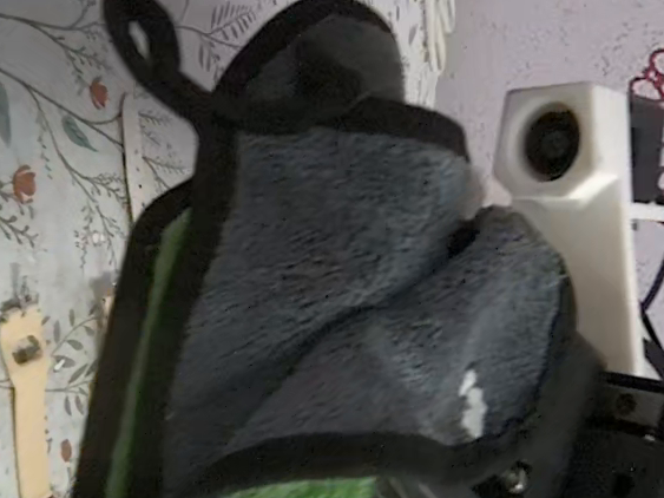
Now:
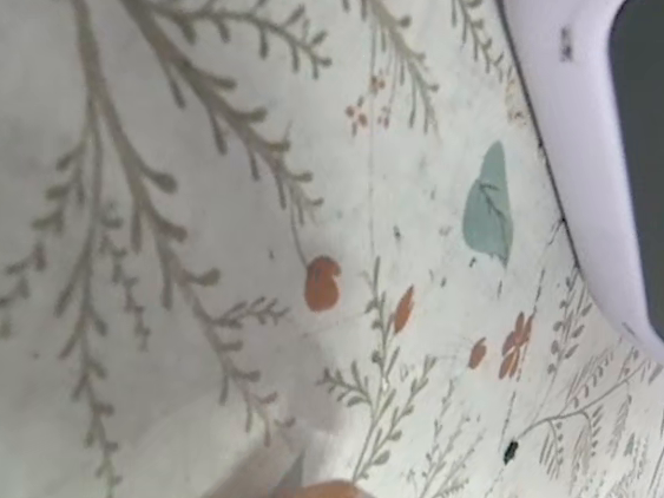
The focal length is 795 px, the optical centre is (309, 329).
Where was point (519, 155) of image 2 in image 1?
out of view
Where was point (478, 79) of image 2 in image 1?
out of view
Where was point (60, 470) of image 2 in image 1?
out of view
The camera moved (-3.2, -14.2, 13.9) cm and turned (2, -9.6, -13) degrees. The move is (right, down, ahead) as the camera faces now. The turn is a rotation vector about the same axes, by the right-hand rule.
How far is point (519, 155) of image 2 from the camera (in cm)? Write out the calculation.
Same point in image 1: out of view, so can't triangulate
Depth ≈ 15.5 cm
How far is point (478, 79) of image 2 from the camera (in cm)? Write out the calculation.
Same point in image 1: out of view, so can't triangulate
Depth ≈ 13.2 cm
